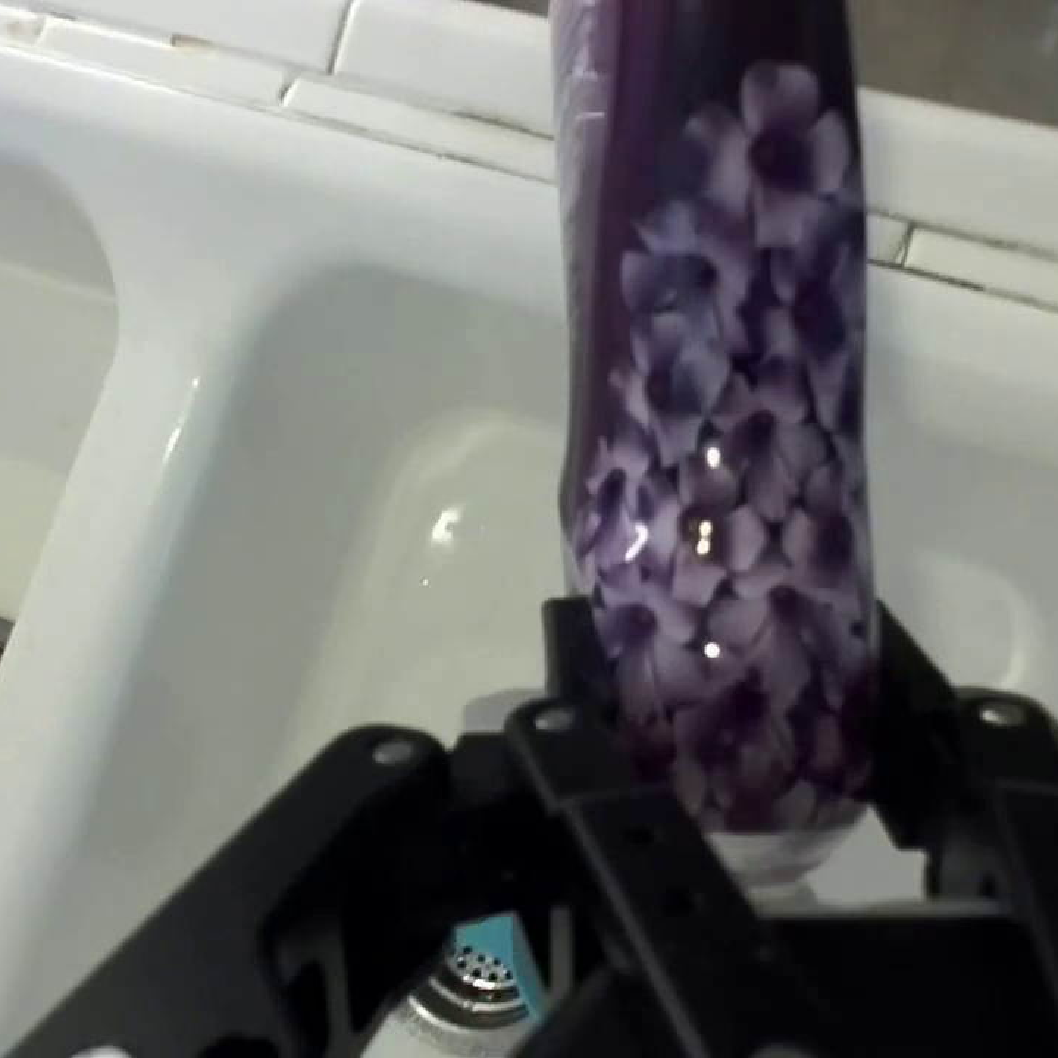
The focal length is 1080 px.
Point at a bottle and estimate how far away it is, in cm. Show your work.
Position in the image: (725, 368)
Endpoints: (567, 445), (862, 437)
Span in pixels = √((862 − 567)² + (445 − 437)²) = 295 px
True span ≈ 4.0 cm
Distance from the camera = focal length × true span ÷ span in pixels = 1080 × 4.0 ÷ 295 = 14.6 cm
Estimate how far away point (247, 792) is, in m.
0.526
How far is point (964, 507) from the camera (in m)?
0.358
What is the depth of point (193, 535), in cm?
42.5
